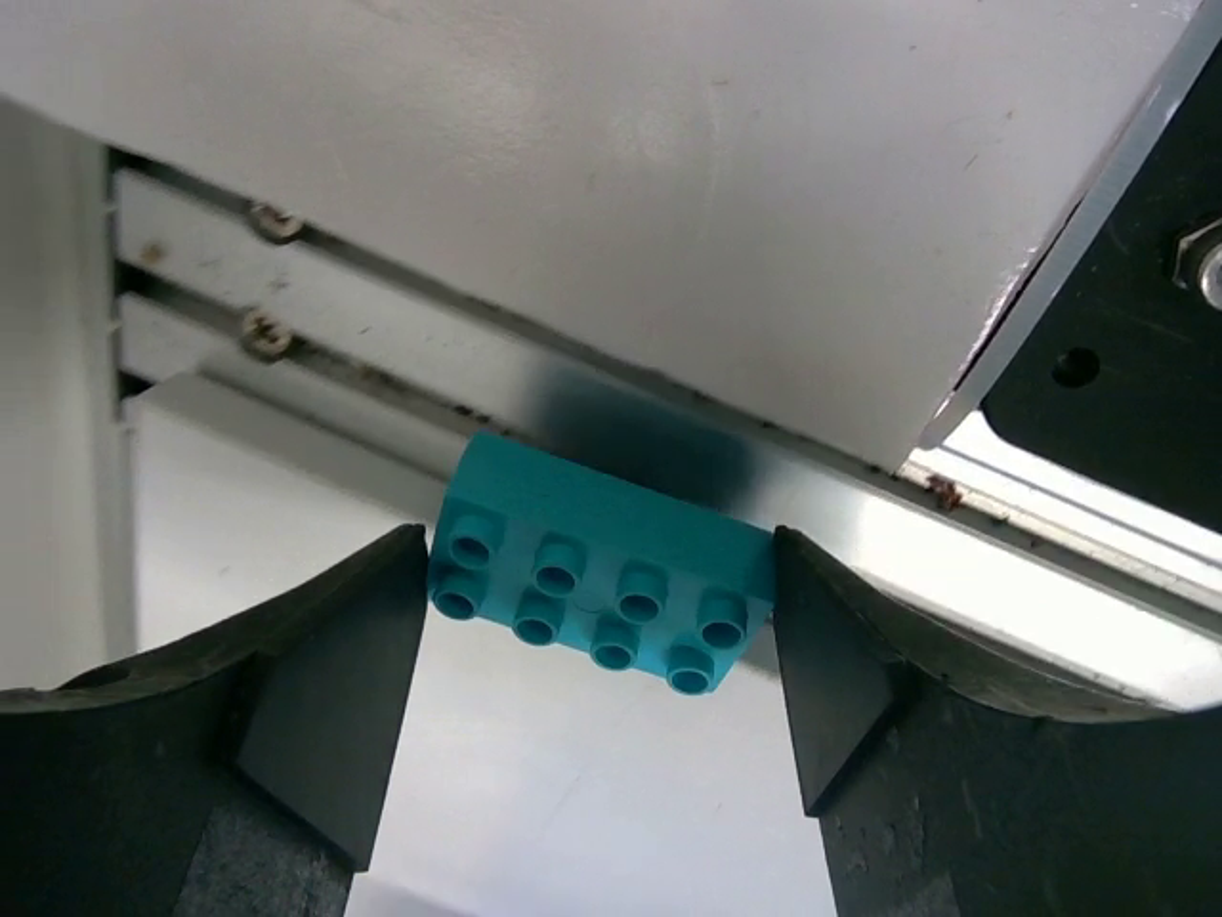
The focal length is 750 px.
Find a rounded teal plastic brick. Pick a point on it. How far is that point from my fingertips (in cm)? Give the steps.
Where the fingertips would meet: at (598, 549), depth ~ 14.9 cm
Rounded teal plastic brick: at (554, 549), depth ~ 13.1 cm
Forward = object depth - fingertip depth = 13.1 - 14.9 = -1.8 cm
Right of the fingertips ~ -0.7 cm
Down from the fingertips ~ -0.2 cm
Total distance = sqrt(forward**2 + right**2 + down**2) = sqrt((-1.8)**2 + (-0.7)**2 + (-0.2)**2) = 1.9 cm
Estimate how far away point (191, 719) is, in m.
0.07
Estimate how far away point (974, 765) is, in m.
0.06
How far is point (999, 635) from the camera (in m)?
0.17
